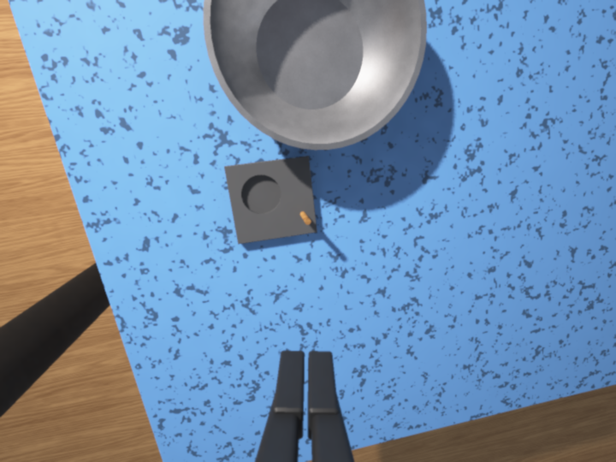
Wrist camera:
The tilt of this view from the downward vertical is 16 deg.
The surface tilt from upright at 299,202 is 90 deg.
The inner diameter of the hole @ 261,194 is 0.037 meters.
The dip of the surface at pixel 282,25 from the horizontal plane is 0 deg.
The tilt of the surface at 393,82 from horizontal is 59 deg.
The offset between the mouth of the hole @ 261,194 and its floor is 0.006 meters.
